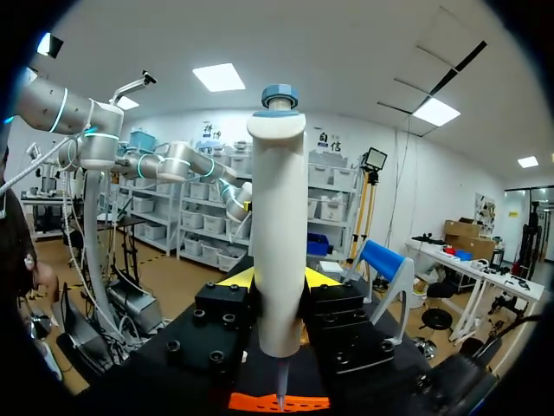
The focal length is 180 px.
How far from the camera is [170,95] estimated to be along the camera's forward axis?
2.366m

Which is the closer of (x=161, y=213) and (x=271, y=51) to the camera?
(x=271, y=51)

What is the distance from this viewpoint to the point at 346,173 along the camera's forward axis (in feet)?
6.881

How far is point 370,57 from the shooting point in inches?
48.14

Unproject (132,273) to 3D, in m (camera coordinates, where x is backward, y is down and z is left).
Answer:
(-1.563, 0.868, 1.816)

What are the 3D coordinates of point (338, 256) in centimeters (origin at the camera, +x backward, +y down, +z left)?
(-212.4, 67.3, -71.1)

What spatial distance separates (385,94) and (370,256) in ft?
7.416

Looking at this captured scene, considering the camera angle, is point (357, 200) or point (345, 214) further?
point (345, 214)

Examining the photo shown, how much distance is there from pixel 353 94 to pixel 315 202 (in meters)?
1.556

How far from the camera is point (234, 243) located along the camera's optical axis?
8.293 ft

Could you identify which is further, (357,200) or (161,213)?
(161,213)

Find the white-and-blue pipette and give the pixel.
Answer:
(279, 233)

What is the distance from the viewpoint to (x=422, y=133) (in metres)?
2.353

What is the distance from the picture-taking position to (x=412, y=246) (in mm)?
2007

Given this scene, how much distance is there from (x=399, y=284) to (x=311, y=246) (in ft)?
5.847

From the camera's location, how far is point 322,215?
210.5 cm

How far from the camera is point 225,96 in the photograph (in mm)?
2522

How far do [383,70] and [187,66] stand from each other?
2353mm
